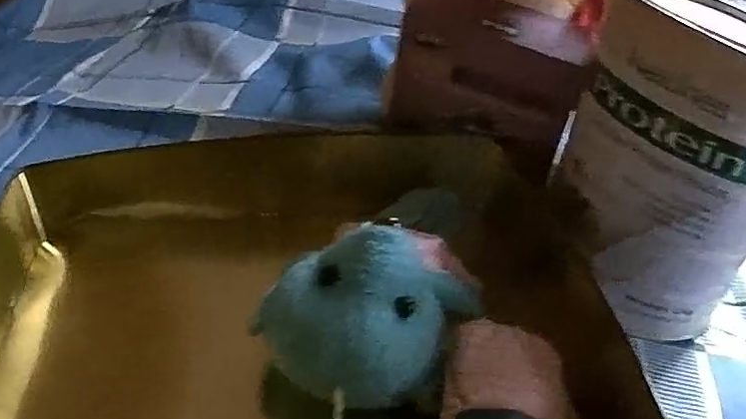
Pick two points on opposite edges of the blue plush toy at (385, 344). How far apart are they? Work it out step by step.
Real span ~ 7.4 cm
Edge pixels: (321, 249), (429, 407)
Span in the image = sqrt((429 - 321)**2 + (407 - 249)**2) = 191 px
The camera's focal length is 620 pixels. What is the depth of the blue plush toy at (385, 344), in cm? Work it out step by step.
Depth = focal length * real span / span in the image = 620 * 7.4 / 191 = 24.0 cm
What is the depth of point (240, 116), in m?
0.436
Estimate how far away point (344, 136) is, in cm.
32.3
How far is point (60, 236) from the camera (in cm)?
33.4
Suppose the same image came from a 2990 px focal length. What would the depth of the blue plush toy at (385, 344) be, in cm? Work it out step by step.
Depth = focal length * real span / span in the image = 2990 * 7.4 / 191 = 115.8 cm
